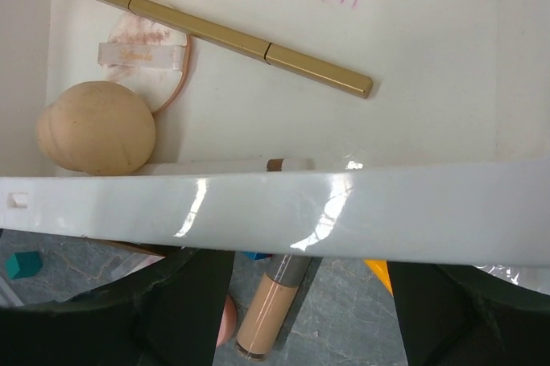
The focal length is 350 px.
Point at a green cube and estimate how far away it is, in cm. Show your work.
Location: (23, 264)
Opposite edges: (21, 251), (26, 277)
Size in the image = √((26 - 21)² + (277 - 251)²) = 26 px
True size ≈ 3.3 cm
Distance = focal length × true size / size in the image = 350 × 3.3 / 26 = 44.4 cm
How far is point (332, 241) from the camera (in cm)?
8.6
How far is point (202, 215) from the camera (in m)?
0.099
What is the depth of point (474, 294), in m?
0.074
